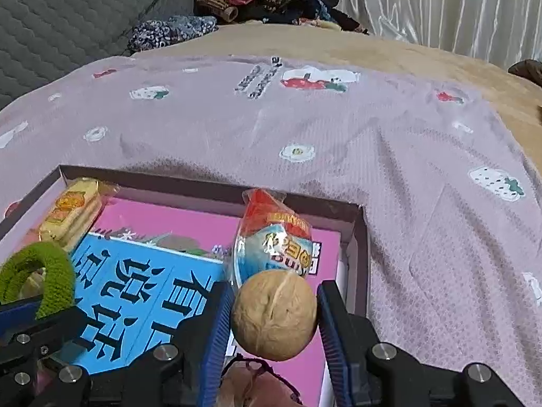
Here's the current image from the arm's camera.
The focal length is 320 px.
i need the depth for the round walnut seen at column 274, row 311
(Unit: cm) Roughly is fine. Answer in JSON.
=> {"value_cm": 10}
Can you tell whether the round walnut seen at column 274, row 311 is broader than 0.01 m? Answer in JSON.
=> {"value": true}
